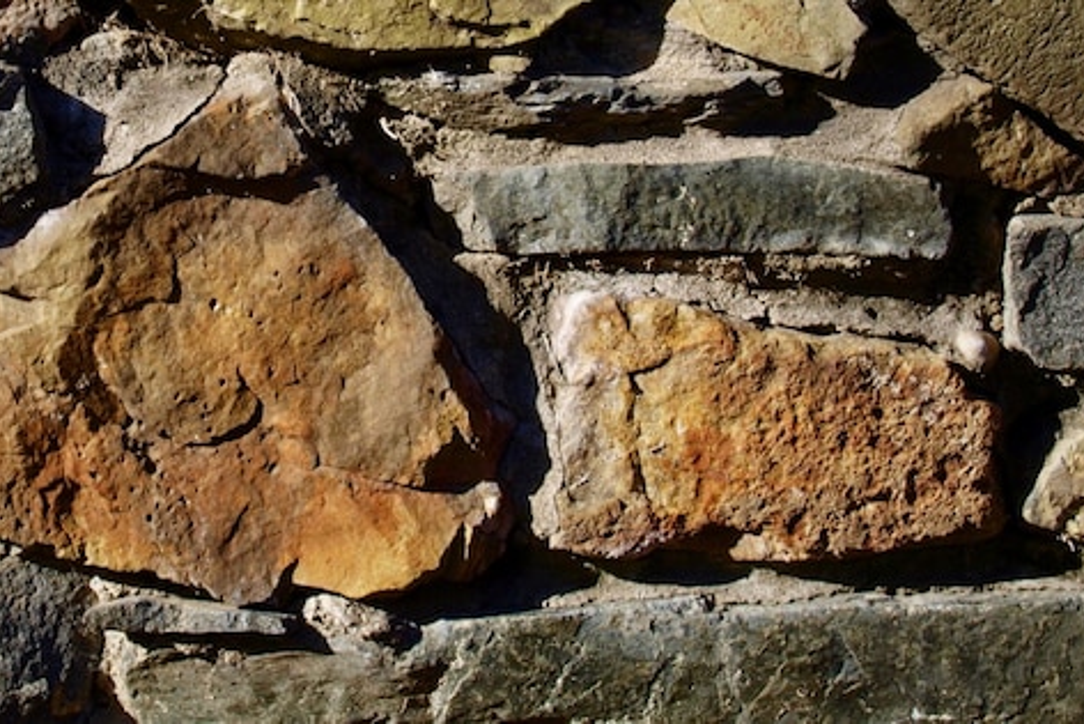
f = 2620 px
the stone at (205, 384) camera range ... 4.8 ft
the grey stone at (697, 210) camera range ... 5.0 ft
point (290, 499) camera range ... 4.9 ft
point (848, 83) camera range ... 5.0 ft
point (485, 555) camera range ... 5.0 ft
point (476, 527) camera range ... 4.9 ft
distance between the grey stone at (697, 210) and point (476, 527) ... 0.7 ft
